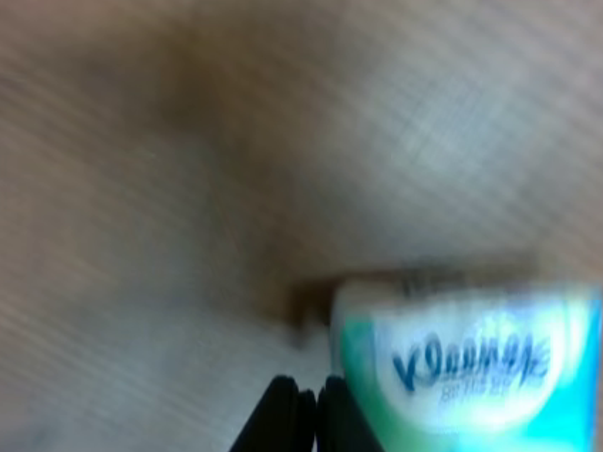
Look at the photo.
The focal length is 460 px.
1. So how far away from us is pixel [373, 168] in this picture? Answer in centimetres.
Its depth is about 11 cm.
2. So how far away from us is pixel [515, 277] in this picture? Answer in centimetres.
Its depth is about 12 cm.
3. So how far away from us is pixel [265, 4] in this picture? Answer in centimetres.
Its depth is about 11 cm.
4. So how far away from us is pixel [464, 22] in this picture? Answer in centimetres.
Its depth is about 11 cm.
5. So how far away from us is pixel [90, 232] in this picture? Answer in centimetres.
Its depth is about 11 cm.
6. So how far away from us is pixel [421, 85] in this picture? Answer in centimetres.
Its depth is about 11 cm.
